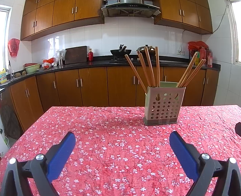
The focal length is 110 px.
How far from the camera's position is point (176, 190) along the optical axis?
160mm

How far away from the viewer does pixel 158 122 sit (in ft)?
1.32

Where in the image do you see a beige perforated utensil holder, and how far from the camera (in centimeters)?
(164, 105), 37.4 centimeters

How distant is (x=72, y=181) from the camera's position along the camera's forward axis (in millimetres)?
191

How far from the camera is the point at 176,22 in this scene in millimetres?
1444

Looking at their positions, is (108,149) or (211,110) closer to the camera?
(108,149)

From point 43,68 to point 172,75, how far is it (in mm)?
2219

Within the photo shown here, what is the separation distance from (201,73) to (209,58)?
1.328 ft

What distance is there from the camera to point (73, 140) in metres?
0.10

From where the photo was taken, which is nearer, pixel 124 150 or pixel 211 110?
pixel 124 150

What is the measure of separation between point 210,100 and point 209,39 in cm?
126.0

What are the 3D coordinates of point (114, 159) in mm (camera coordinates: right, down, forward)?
(-15, 158, 265)

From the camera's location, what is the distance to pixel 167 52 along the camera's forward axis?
1.94 m

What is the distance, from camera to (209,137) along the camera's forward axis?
0.29 m

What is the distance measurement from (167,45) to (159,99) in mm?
1988

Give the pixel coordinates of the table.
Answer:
(104, 147)

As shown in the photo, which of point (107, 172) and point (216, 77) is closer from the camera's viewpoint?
point (107, 172)

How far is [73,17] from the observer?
1343 millimetres

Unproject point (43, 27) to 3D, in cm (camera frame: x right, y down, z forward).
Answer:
(-133.8, -123.4, 134.9)
